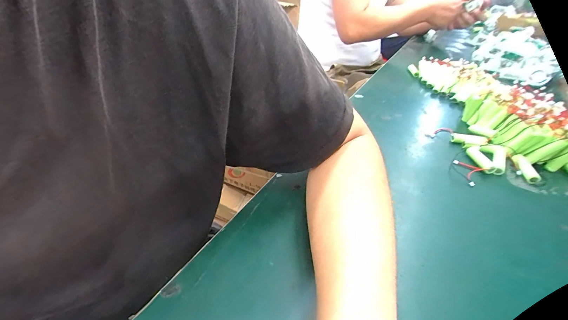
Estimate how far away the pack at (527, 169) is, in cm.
37.5
